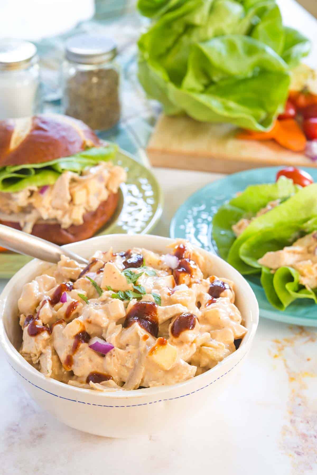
Q1. So how far away from us is the orange pepper slice at (280,135) in this picture?
A) 14.9 inches
B) 29.1 inches
A1. B) 29.1 inches

Q2. Quick one: depth of the barbecue chicken salad at (128,319)?
A) 17.5 inches
B) 10.7 inches
A2. A) 17.5 inches

Q3. How far is the red cherry tomato at (295,175) from me, looking through this camera?
A) 24.9 inches
B) 47.7 inches
A3. A) 24.9 inches

